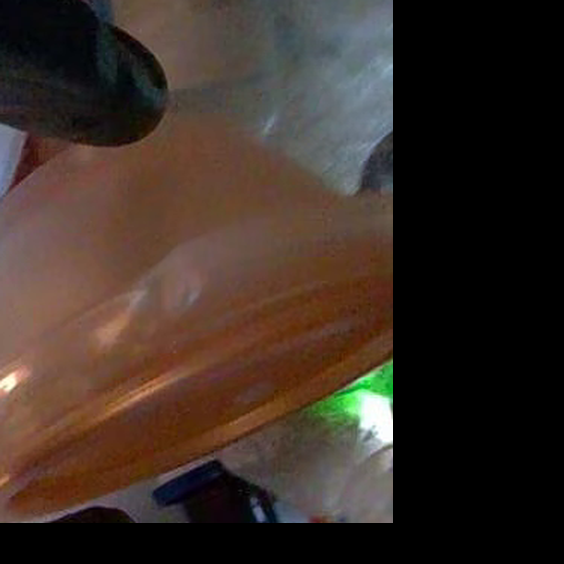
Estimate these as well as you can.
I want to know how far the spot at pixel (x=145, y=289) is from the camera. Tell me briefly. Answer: Estimated at 11 centimetres.
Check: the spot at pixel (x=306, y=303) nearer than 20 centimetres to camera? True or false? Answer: true
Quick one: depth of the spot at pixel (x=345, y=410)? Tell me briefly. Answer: Roughly 42 centimetres from the viewpoint.
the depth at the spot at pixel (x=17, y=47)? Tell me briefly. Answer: Maybe 6 centimetres.
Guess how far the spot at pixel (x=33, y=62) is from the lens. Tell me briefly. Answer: Close to 7 centimetres.
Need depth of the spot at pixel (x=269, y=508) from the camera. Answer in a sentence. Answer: That's 51 centimetres.
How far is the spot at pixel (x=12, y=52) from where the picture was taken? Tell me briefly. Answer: Close to 6 centimetres.
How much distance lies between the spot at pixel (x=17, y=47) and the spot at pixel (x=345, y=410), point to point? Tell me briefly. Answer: About 39 centimetres.
